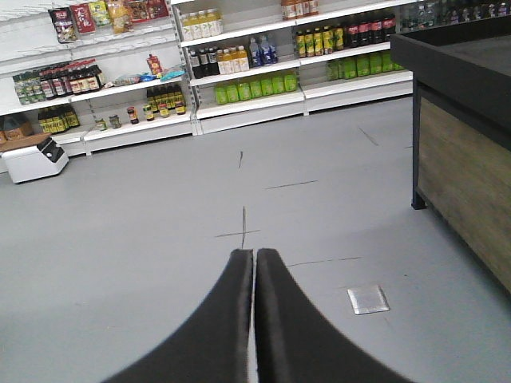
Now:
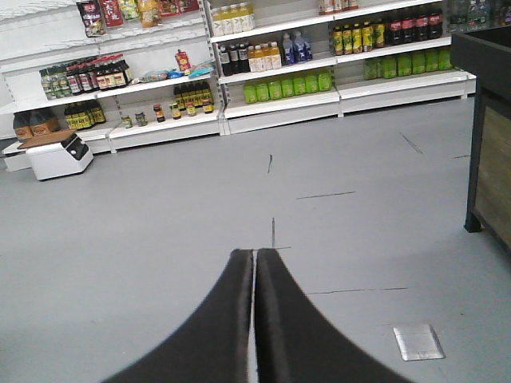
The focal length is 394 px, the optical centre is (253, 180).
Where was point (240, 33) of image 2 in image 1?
[209, 38]
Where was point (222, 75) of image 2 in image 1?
[193, 78]
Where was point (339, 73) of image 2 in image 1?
[304, 74]
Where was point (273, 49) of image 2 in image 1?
[241, 53]
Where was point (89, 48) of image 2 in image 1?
[62, 54]
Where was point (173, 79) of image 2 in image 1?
[146, 82]
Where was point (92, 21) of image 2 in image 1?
[64, 27]
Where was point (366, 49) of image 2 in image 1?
[326, 52]
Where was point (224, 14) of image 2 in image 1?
[193, 20]
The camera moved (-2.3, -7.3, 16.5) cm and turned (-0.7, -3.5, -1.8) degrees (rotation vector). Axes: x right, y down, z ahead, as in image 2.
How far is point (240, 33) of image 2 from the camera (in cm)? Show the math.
Match in image 1: (209, 38)
Lens distortion: small
With the camera's turn undone = (209, 38) rotated by (0.7, 3.5, 1.8) degrees = (238, 32)
Disparity in x = 238 - 240 = -2 px, too small to triangulate
Estimated depth ≈ 291.6 cm
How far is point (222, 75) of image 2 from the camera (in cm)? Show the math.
Match in image 1: (193, 78)
Lens distortion: small
With the camera's turn undone = (193, 78) rotated by (0.7, 3.5, 1.8) degrees = (221, 72)
Disparity in y = 72 - 75 = -3 px, too small to triangulate
Estimated depth ≈ 326.7 cm
